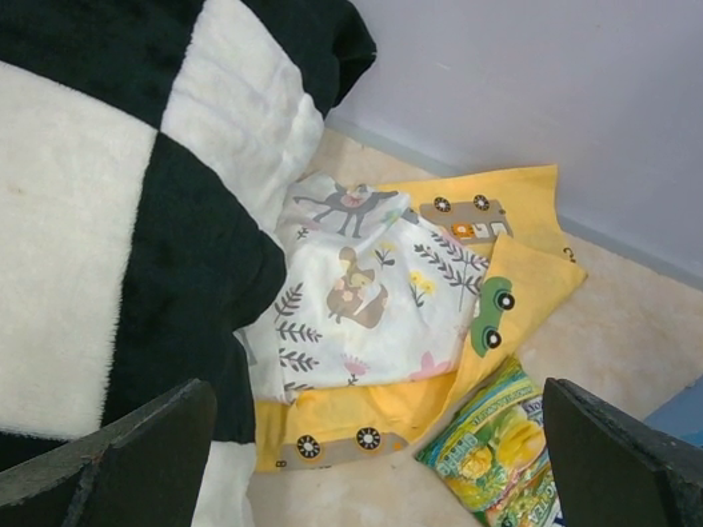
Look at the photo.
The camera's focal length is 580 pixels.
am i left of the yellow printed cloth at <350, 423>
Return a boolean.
false
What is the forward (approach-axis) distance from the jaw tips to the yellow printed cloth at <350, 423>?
5.9 in
